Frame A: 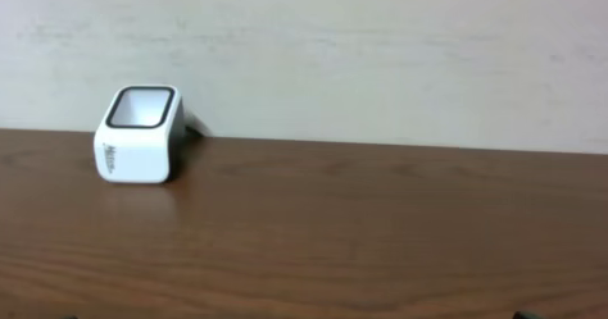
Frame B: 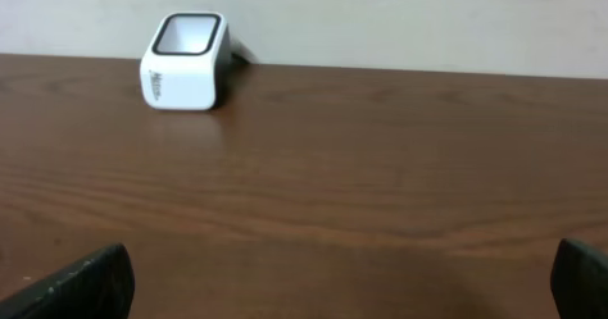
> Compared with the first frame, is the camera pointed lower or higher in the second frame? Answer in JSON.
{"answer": "lower"}
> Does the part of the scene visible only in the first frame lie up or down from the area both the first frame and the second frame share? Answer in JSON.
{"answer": "up"}
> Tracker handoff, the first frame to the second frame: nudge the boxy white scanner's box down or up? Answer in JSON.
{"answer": "up"}
